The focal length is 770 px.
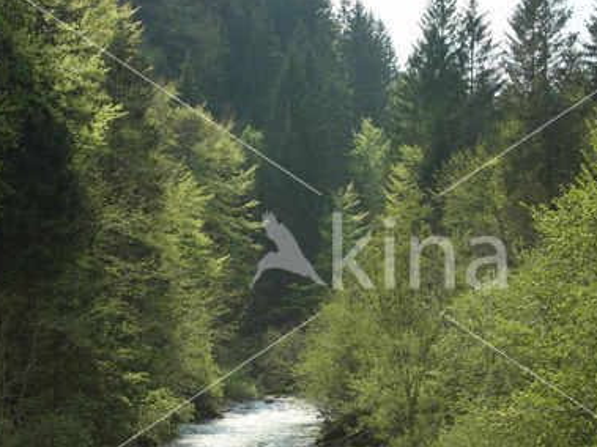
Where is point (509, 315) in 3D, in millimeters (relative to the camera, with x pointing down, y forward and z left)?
(1956, 15873, -4482)

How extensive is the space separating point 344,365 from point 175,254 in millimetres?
7214

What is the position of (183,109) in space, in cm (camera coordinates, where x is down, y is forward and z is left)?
(-658, 4561, 657)

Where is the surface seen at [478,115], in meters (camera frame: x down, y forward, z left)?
(-6.89, 48.17, -11.43)

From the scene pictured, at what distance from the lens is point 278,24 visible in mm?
79466

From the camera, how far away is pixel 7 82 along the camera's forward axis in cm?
1767

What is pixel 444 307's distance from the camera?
71.5 ft

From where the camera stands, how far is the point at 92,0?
25129 mm

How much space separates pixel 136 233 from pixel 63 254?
4.75 meters

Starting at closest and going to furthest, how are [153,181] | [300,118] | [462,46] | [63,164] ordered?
[63,164] < [153,181] < [462,46] < [300,118]

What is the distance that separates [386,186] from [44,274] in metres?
35.2

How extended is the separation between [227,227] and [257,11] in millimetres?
32808

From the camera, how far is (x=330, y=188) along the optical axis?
6014cm

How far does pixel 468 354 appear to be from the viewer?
54.4ft

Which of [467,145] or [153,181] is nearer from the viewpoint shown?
[153,181]

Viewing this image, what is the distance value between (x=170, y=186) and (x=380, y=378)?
465 inches

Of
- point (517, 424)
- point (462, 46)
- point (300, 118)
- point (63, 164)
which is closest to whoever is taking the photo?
point (517, 424)

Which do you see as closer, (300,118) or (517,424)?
(517,424)

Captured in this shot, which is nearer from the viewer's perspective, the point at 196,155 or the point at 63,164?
the point at 63,164

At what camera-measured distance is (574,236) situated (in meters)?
13.3

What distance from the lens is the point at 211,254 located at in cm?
4380

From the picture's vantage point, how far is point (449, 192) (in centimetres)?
3691

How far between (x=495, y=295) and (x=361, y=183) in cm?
4692
